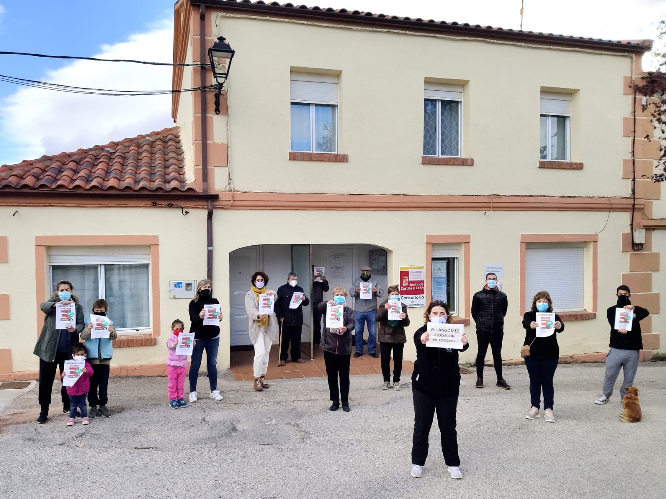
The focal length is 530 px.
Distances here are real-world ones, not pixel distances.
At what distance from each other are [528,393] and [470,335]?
2194 millimetres

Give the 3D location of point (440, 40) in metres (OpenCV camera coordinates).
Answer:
(2.04, -4.00, 10.15)

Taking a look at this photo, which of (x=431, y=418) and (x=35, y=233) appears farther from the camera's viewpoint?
(x=35, y=233)

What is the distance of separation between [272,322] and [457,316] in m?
4.21

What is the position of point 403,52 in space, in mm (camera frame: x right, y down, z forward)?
(1315, -3682, 9937)

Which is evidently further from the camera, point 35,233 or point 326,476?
point 35,233

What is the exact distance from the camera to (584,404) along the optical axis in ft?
25.1

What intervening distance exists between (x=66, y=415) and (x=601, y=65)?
38.0 ft

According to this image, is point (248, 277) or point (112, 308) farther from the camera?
point (248, 277)

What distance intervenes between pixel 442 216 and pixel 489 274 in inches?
79.9

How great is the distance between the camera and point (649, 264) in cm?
1130

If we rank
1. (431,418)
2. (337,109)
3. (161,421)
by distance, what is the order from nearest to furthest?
(431,418) < (161,421) < (337,109)

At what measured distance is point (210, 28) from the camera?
29.7 ft

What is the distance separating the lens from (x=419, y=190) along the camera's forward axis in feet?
32.9

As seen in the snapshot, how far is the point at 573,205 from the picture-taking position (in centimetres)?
1078

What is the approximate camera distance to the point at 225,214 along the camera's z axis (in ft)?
29.8

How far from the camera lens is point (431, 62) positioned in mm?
10109

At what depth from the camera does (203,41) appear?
8.97 meters

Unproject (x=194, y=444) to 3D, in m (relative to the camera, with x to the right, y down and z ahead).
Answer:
(-1.53, 2.16, 5.87)

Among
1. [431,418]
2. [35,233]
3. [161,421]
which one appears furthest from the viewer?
[35,233]

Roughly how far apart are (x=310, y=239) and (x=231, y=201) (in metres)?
1.54

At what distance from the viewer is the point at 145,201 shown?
28.5 feet

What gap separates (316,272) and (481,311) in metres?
3.82
